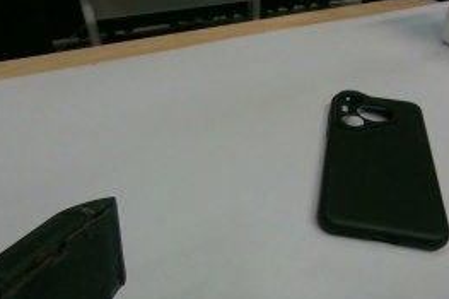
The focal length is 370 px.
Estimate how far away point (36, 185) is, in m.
0.238
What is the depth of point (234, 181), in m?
0.251
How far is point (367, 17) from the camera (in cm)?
51.3
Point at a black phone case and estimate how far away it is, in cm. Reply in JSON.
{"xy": [381, 170], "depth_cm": 25.2}
